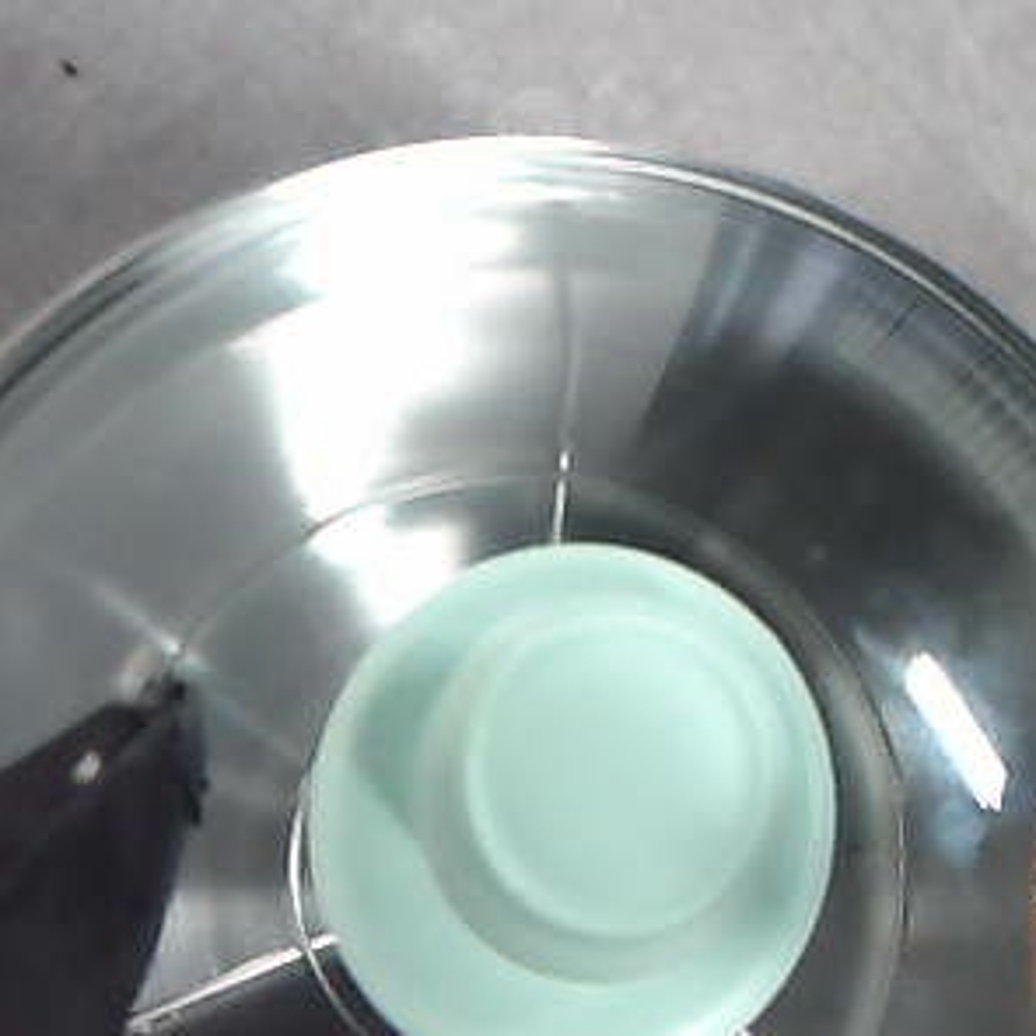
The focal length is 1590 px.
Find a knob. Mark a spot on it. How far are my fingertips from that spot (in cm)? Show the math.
Where the fingertips would meet: pixel (704, 719), depth ≈ 12.3 cm
Knob: pixel (572, 810), depth ≈ 12.8 cm
Forward = object depth - fingertip depth = 12.8 - 12.3 = 0.5 cm
Right of the fingertips ≈ -1.1 cm
Down from the fingertips ≈ 0.8 cm
Total distance = √(forward² + right² + down²) = √(0.5² + (-1.1)² + 0.8²) = 1.4 cm
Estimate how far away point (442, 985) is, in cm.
14.0
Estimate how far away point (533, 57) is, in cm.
36.4
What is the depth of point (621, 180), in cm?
19.6
